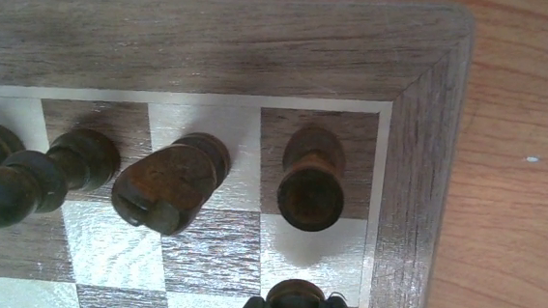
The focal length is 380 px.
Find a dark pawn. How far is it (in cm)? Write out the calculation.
Position in the image: (32, 182)
Opposite edges: (36, 152), (57, 208)
Size in the image = sqrt((57 - 36)^2 + (208 - 152)^2) = 60 px
Physical size: about 1.3 cm
Depth = focal length * physical size / size in the image = 380 * 1.3 / 60 = 8.2 cm
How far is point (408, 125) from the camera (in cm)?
9.8
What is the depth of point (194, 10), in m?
0.092
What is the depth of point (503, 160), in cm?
12.4
